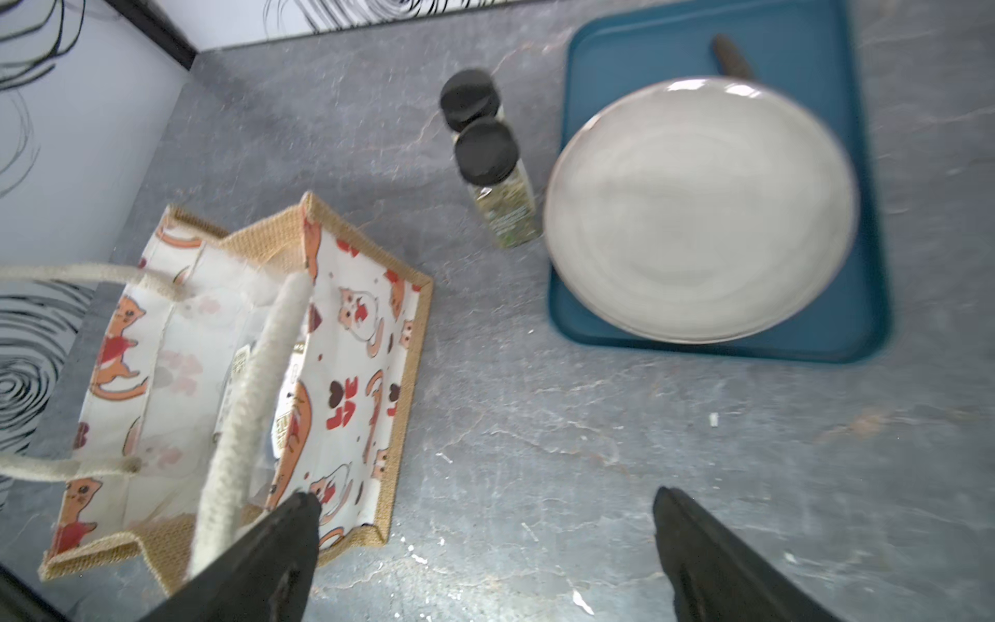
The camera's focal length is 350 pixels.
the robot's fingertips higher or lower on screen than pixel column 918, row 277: lower
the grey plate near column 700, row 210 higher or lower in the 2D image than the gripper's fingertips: higher
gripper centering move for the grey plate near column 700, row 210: right by 16.4 cm, up by 3.1 cm
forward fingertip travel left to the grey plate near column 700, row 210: 21.4 cm
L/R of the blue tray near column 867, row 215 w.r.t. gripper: right
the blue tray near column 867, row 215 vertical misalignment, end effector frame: up by 3.5 cm
